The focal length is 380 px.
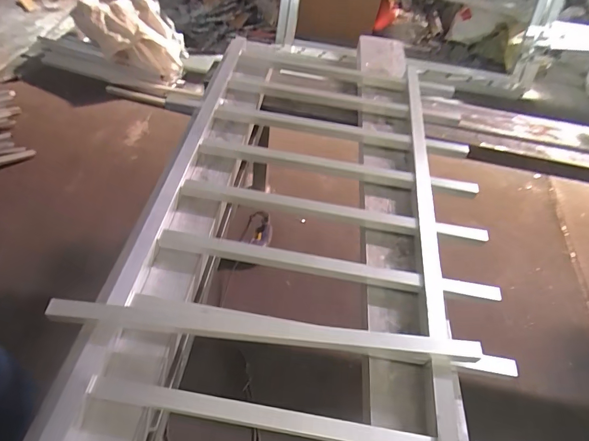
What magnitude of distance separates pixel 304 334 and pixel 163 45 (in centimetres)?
193.8

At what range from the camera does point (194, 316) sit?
611mm

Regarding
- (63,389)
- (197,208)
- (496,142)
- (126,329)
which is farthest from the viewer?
(496,142)

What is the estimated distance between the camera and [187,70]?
2255mm

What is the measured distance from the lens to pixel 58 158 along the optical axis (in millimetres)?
1754

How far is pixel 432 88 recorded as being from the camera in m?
1.13

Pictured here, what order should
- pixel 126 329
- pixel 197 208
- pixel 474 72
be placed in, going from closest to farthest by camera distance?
pixel 126 329
pixel 197 208
pixel 474 72

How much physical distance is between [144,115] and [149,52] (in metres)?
0.38

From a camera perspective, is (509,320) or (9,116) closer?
(509,320)

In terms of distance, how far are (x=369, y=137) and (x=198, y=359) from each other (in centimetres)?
82.1

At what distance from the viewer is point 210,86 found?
1.17 metres

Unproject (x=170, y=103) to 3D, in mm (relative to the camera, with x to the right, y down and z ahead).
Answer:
(-648, -612, 2016)

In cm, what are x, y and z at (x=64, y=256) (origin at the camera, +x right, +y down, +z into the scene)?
(-81.0, 12.8, 135.7)

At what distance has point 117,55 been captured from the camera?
2036 mm

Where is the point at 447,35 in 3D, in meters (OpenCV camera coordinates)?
(0.993, -1.202, 2.499)

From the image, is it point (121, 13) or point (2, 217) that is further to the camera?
point (121, 13)

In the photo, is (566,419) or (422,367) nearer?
(422,367)

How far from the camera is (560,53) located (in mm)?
2222

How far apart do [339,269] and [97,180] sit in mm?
1373

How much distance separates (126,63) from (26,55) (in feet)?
2.06

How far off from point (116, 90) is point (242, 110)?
1.37 metres

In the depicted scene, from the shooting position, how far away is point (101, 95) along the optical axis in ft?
6.77

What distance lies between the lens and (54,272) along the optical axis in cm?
129.1
